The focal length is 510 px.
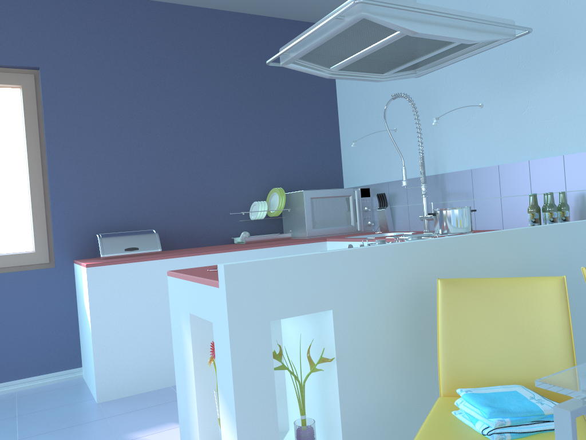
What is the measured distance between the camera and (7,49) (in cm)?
310

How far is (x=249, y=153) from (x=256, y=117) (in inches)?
11.6

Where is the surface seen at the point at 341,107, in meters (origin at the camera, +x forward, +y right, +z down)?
(4.23, 0.40, -0.93)

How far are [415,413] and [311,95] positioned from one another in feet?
9.73

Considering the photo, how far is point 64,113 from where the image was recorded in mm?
3250

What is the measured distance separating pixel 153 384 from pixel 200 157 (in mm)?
1605

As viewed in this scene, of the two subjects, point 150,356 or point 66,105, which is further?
point 66,105

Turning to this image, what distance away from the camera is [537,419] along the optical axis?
1.15 meters

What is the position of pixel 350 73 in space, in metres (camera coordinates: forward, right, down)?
(2.35, 0.27, -0.68)

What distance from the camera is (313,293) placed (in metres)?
1.54

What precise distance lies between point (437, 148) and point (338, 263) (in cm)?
201

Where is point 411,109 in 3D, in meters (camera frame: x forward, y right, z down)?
(3.52, 0.82, -0.77)

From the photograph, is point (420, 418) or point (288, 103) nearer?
point (420, 418)

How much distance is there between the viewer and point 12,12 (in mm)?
3124

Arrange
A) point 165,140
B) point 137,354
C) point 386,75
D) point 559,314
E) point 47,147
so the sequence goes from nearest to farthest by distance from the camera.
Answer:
point 559,314 < point 386,75 < point 137,354 < point 47,147 < point 165,140

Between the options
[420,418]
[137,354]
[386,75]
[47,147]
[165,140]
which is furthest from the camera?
[165,140]

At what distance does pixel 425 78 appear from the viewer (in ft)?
11.1

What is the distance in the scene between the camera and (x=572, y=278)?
217 centimetres

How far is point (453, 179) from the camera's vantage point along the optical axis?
10.5 ft

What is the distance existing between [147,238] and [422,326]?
6.57ft

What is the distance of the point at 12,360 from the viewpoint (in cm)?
306

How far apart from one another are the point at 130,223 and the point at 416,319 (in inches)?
90.2

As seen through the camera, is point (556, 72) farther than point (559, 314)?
Yes
